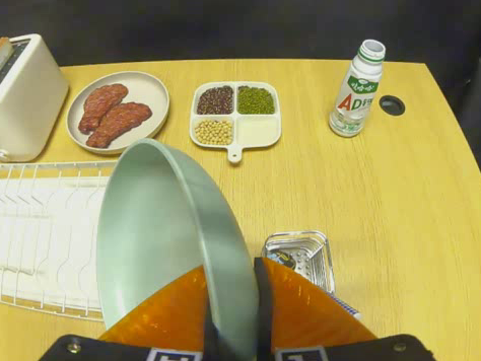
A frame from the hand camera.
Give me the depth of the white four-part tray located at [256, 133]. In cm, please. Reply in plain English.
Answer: About 56.0 cm.
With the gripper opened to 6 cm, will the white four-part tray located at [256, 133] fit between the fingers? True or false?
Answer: false
